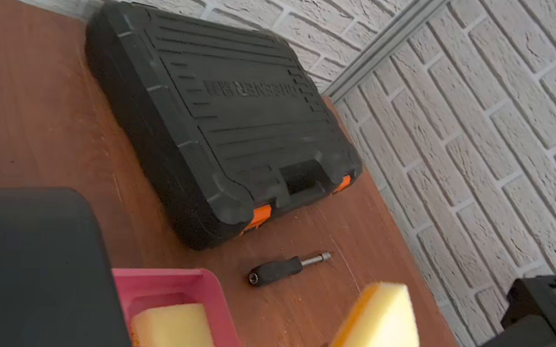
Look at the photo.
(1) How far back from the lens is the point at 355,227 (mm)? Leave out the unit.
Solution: 680
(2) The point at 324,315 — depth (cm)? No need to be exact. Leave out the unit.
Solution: 50
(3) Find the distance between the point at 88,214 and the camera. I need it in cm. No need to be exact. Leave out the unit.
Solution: 16
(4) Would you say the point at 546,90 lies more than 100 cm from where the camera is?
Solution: No
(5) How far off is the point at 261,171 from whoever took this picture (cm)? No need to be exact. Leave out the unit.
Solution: 44
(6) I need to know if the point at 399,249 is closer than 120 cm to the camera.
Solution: Yes
